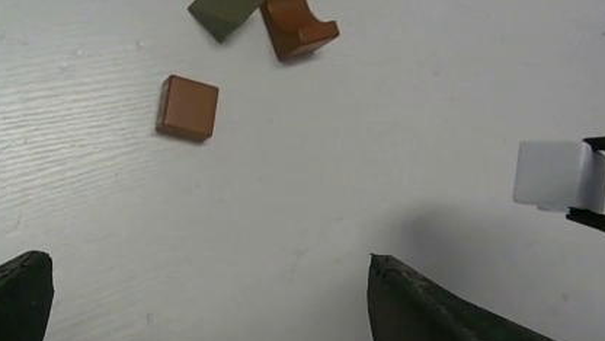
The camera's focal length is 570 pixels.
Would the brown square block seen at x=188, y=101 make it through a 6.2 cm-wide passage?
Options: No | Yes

Yes

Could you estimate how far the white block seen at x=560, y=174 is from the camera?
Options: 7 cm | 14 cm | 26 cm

26 cm

